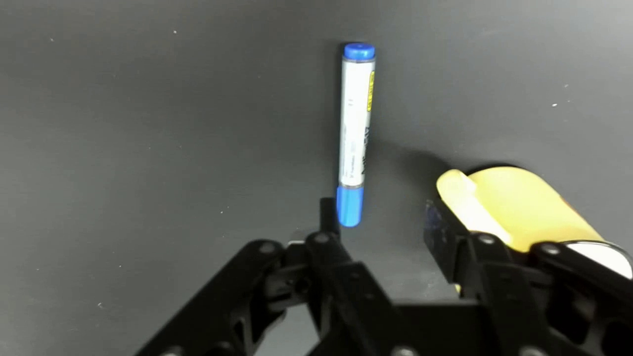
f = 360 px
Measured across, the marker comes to two centimetres.
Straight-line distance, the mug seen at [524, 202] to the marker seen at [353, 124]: eleven centimetres.
